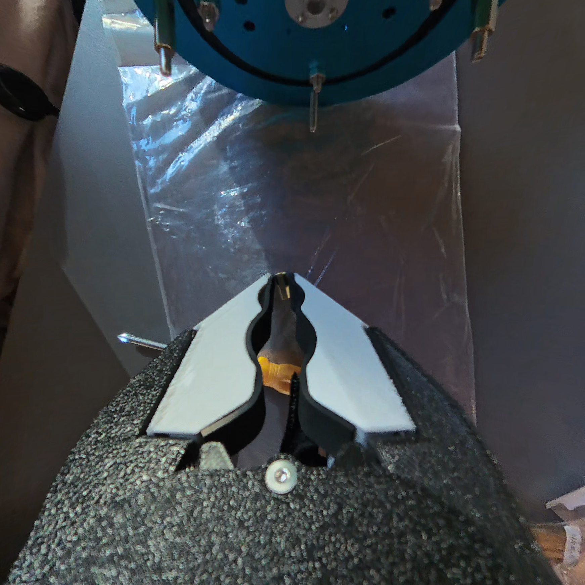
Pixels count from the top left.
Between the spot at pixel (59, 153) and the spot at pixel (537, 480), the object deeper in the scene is the spot at pixel (537, 480).
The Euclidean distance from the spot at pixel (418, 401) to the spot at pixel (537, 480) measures 19 cm.
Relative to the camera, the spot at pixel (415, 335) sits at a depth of 16 cm.
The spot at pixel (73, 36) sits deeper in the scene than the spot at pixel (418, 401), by 16 cm.
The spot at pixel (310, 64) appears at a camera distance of 12 cm.
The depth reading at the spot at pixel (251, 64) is 12 cm.
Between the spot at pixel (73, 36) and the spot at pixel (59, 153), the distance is 17 cm.
